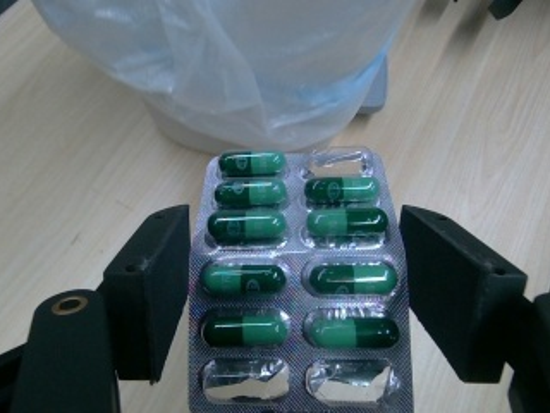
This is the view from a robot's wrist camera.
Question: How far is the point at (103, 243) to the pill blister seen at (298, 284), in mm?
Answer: ~259 millimetres

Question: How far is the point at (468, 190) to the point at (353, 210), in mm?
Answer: ~274 millimetres

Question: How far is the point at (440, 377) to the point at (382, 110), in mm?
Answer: ~230 millimetres

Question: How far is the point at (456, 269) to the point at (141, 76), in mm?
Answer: ~181 millimetres

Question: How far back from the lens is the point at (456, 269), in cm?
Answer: ~7.7 centimetres

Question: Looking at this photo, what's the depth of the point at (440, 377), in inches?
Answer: ~10.4 inches

